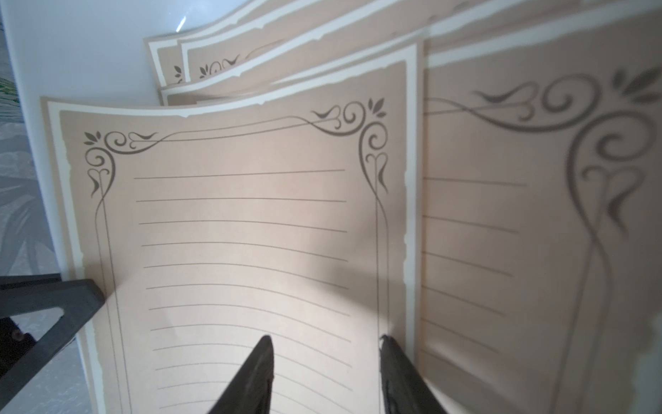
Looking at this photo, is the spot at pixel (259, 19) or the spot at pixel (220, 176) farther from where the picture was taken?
The spot at pixel (220, 176)
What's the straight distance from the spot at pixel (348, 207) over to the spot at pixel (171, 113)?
10.2 cm
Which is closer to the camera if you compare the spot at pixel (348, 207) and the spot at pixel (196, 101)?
The spot at pixel (348, 207)
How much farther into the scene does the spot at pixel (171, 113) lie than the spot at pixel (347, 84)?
2.9 cm
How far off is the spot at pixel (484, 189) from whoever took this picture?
7.2 cm
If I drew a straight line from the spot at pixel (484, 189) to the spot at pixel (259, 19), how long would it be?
11.1 cm
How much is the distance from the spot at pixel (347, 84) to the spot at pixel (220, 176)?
8.0 cm
